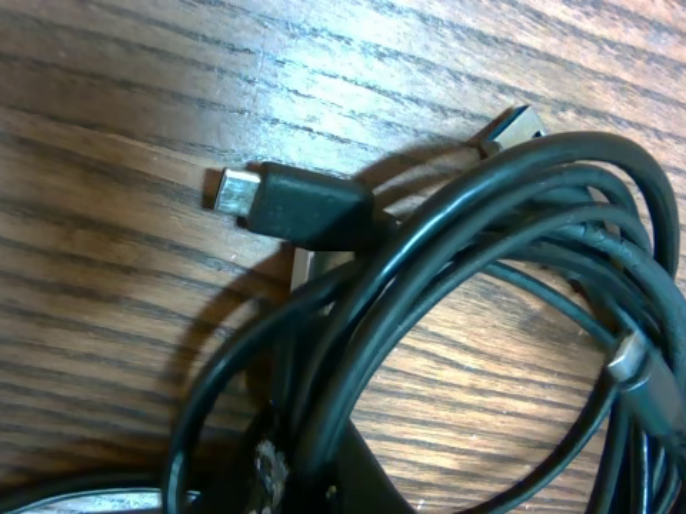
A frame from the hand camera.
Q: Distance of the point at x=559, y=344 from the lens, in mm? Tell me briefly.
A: 120 mm, roughly.
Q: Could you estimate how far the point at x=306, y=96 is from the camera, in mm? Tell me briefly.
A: About 84 mm.
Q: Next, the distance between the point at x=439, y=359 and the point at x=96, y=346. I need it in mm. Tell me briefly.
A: Estimated: 72 mm.
